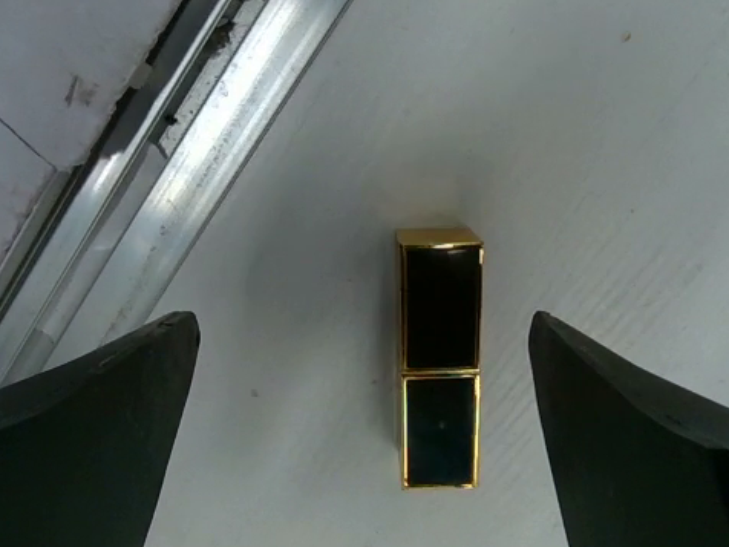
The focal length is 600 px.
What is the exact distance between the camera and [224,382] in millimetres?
192

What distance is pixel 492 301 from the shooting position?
0.186 m

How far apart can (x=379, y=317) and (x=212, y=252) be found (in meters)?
0.054

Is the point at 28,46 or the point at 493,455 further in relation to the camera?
the point at 493,455

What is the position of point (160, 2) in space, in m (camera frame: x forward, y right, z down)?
(0.162, -0.055, -0.073)

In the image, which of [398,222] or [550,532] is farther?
[550,532]

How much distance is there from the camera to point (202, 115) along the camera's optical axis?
173 mm

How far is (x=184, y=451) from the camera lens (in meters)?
0.198

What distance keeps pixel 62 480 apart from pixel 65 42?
0.411 ft

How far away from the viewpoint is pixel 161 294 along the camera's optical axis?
0.185 meters

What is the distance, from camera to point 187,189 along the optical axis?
7.00 inches

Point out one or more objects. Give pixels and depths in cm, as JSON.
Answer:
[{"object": "black-and-gold case", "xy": [440, 359], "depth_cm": 16.7}, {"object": "metal rail", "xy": [225, 98], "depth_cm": 17.2}]

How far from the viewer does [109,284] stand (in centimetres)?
18.5

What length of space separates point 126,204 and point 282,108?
0.055m

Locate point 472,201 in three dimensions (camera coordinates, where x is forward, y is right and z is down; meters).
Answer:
(0.178, 0.032, -0.022)

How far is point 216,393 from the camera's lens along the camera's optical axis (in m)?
0.193
